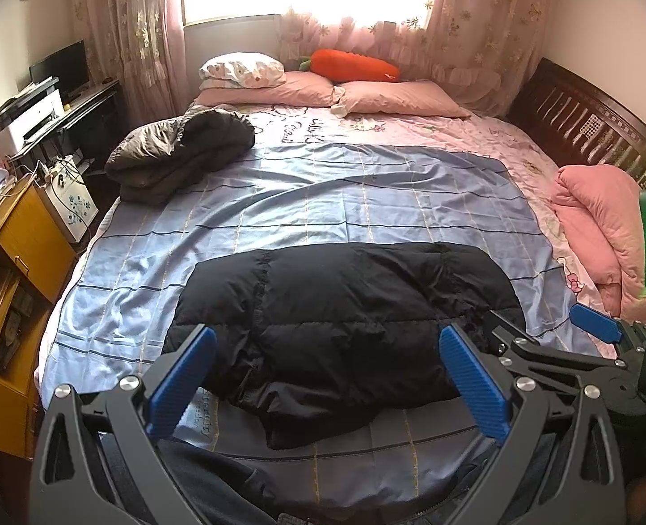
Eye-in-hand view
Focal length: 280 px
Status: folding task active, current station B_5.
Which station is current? B_5
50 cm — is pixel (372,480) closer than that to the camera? Yes
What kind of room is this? A bedroom
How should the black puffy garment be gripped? Gently, by its edges, without snagging the fabric
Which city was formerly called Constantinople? Istanbul, in modern Turkey, was formerly called Constantinople.
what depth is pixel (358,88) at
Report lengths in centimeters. 112.8 cm
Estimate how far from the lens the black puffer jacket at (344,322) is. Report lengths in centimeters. 37.3 cm
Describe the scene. Dark puffy garments lie on a bed with a blue checked cover, with pillows and a carrot-shaped plush near a bright window. A desk with a monitor and a yellow wooden cabinet stand on the left, and a pink puffy item is on the right. Two gripper devices with blue pads reach in from the bottom.
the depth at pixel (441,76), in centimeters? 128.8 cm
